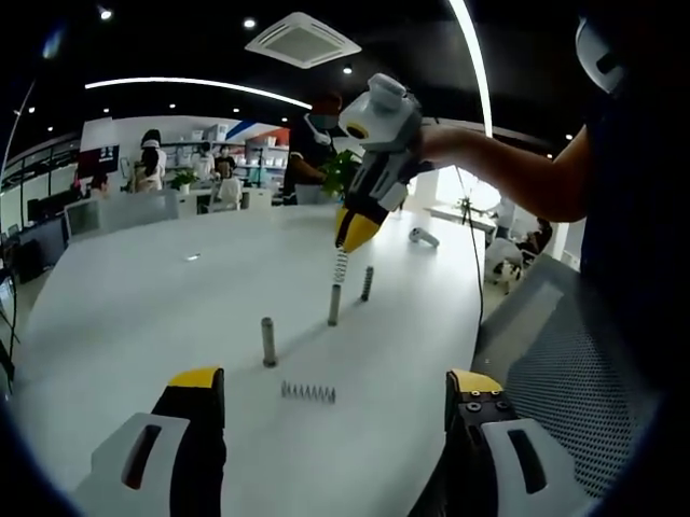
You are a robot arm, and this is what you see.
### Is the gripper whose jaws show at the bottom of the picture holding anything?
No, its jaws are open and there is nothing between their tips.

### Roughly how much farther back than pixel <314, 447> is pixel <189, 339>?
90 millimeters

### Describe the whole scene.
A large white table stands in a busy office, with springs and upright metal pegs on it. A person on the right reaches over it with a white, black and yellow gripper that holds a spring above a peg, while the open jaws of another gripper frame the bottom of the view. Behind the table are other people, plants and shelves, under a dark ceiling with bright curved strip lights.

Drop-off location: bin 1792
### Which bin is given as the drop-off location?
Bin 1792

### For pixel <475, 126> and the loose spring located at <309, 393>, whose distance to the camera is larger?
Pixel <475, 126>

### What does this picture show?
A person uses a hand-held gripper with yellow tips to hold a spring over a metal peg on a white table, seen from between the jaws of another gripper.

